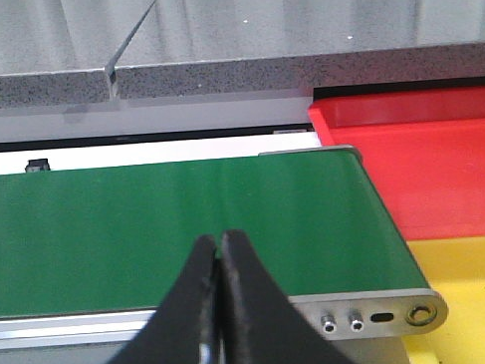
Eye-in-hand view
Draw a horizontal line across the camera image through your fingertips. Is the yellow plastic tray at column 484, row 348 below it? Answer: Yes.
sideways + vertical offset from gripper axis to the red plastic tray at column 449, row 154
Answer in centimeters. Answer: 23 cm to the right, 12 cm down.
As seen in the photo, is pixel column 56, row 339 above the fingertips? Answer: No.
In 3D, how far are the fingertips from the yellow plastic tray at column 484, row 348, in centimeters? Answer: 25 cm.
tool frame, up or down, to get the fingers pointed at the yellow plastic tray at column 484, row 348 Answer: Down.
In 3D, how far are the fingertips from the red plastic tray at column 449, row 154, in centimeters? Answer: 44 cm.
